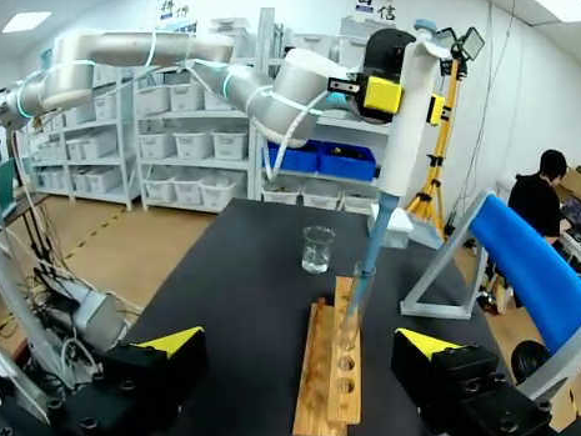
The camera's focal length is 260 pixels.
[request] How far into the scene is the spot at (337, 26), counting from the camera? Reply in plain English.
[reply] 1.88 meters or so.
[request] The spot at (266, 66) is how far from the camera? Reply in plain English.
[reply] Its depth is about 1.68 meters.
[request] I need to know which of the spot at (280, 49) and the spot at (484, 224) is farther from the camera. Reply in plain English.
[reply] I think the spot at (280, 49).
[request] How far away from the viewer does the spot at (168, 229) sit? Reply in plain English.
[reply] Around 2.10 meters.
